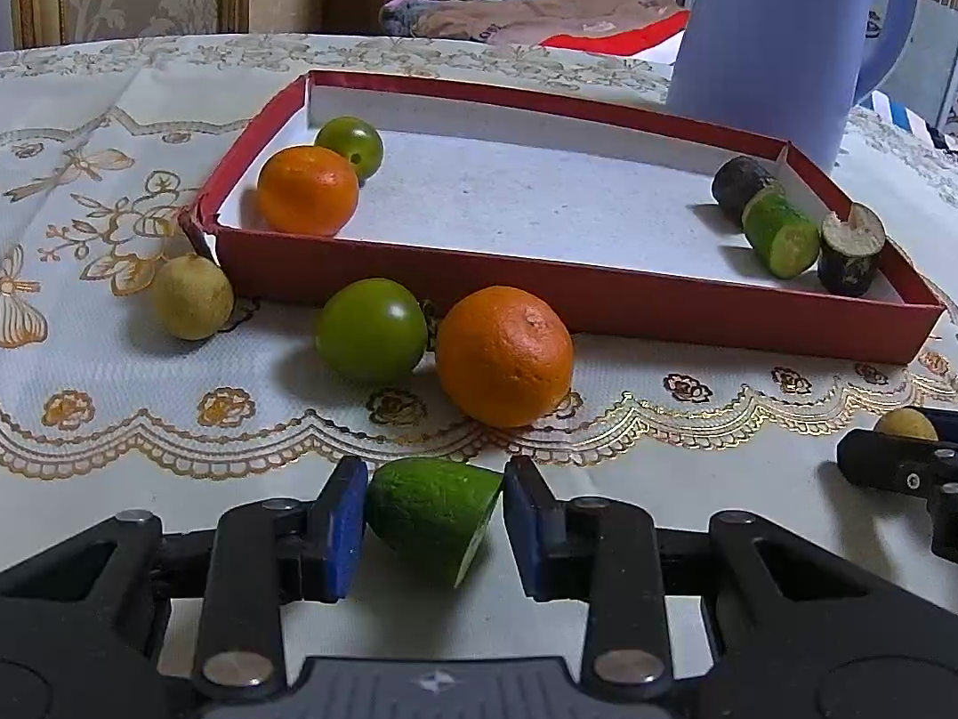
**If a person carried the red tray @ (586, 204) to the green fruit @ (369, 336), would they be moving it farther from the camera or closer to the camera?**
Closer.

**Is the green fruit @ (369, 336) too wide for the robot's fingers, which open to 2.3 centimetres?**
Yep.

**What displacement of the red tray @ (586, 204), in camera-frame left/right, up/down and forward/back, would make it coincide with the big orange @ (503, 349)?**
Left 6.0 centimetres, down 6.7 centimetres, back 15.4 centimetres.

